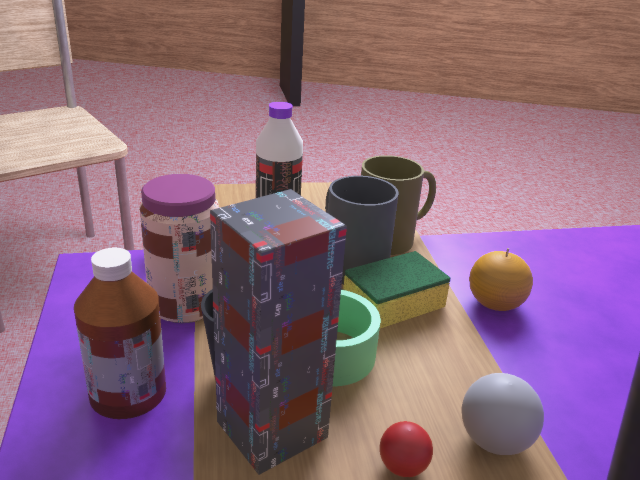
<question>How far is the box @ (275, 323) from where the picture was taken? (in cm) No need to be exact. Digits only.</question>
<answer>43</answer>
<question>Measure how far the ball @ (406, 449) and the spot at pixel (537, 266) are from each other. (in cm) No need to be exact. Digits only.</question>
<answer>41</answer>
<question>camera to the ball @ (406, 449) distance pls
(in cm) No need to be exact. Digits only.</question>
<answer>49</answer>
<question>Compute the depth of the mug @ (364, 218) in camera coordinates. (in cm) No need to be exact. Digits only.</question>
<answer>70</answer>
<question>Give me the direct distance from the box @ (275, 323) to the spot at pixel (379, 391). (in cm) No need to be exact. Digits only.</question>
<answer>20</answer>
<question>Which is nearer to us in this shot, the spot at pixel (379, 391) or the spot at pixel (633, 126)?</question>
<answer>spot at pixel (379, 391)</answer>
<question>How much farther from the viewer is the spot at pixel (141, 261) than the spot at pixel (205, 243)? (in cm) No need to be exact. Digits only.</question>
<answer>14</answer>
<question>Along the viewing direction, how far away is the spot at pixel (537, 266)? (in cm) No need to be exact. Digits only.</question>
<answer>81</answer>
